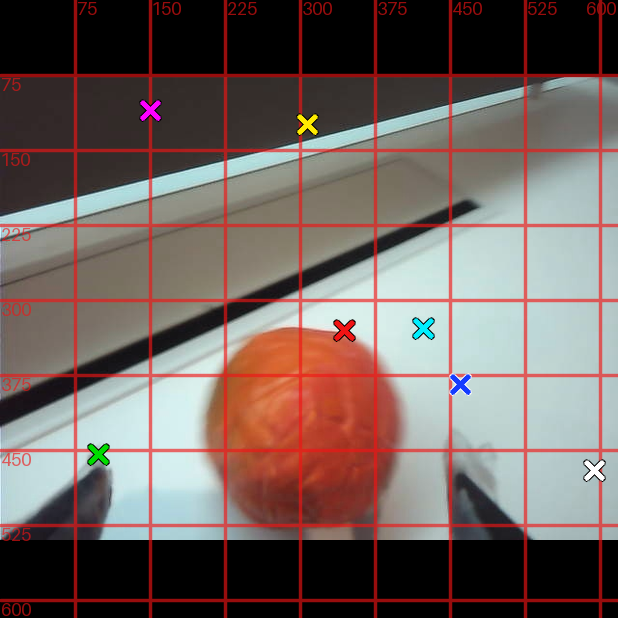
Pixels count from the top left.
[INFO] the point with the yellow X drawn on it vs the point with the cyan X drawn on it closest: The point with the cyan X drawn on it
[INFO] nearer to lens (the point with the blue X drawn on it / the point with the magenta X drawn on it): The point with the blue X drawn on it
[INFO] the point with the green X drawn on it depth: 186 mm
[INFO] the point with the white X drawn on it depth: 206 mm
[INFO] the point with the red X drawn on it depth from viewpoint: 252 mm
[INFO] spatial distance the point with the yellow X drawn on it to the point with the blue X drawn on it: 249 mm
